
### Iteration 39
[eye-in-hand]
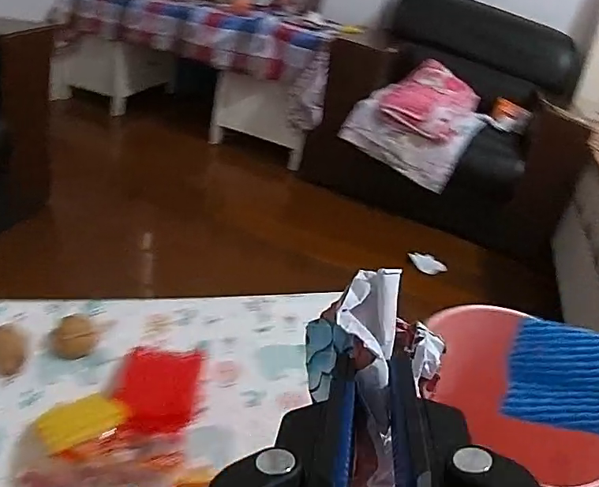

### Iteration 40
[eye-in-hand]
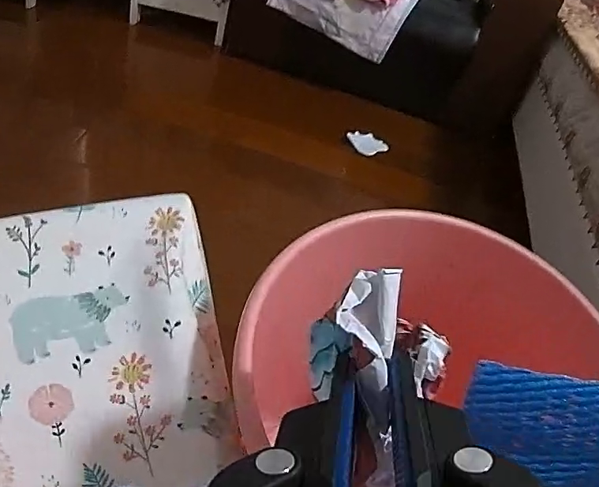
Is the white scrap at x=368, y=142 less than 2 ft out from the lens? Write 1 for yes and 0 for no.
0

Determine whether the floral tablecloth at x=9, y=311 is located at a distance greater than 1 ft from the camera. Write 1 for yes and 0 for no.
0

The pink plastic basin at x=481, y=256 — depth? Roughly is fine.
1 ft.

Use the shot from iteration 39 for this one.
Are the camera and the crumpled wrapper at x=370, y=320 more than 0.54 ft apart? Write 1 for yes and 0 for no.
0

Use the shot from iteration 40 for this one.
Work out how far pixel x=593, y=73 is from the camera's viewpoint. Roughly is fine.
3 ft.

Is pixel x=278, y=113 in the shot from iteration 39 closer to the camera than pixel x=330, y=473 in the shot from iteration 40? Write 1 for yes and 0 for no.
0

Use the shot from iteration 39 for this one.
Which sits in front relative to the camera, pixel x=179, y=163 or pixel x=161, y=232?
Pixel x=161, y=232.

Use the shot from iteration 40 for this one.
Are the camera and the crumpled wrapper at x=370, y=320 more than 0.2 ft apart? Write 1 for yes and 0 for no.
1

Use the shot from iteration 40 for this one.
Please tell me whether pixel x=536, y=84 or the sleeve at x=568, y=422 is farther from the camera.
Pixel x=536, y=84.

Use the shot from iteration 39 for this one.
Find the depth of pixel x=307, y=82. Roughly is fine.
5 ft.

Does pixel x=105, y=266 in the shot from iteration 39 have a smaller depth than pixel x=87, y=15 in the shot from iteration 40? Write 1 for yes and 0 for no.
1

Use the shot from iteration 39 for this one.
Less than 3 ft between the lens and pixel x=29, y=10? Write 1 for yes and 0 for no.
0

